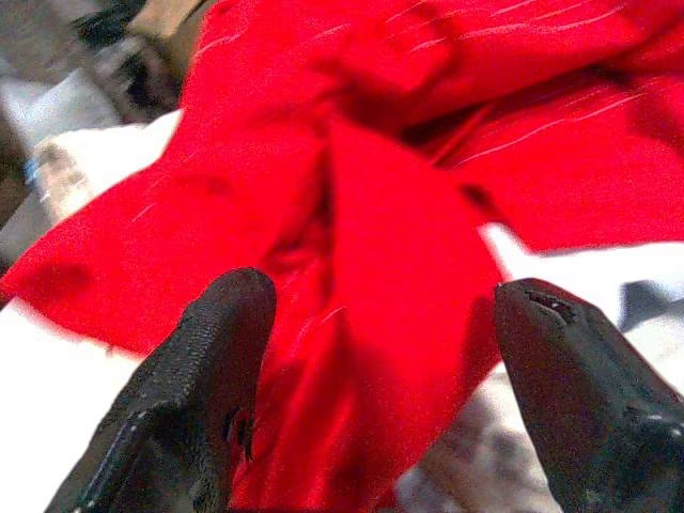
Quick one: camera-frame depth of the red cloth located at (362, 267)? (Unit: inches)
4.7 inches
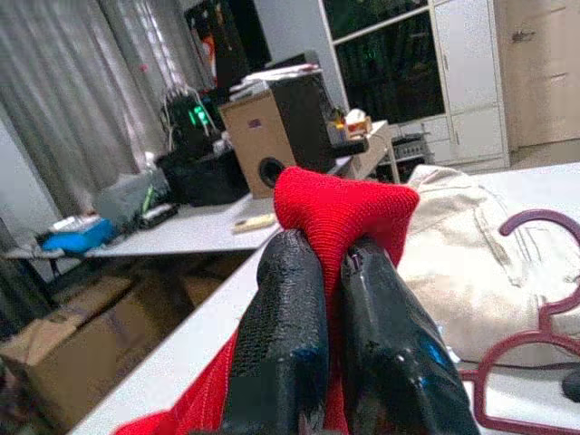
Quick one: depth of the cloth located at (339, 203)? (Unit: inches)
3.3 inches
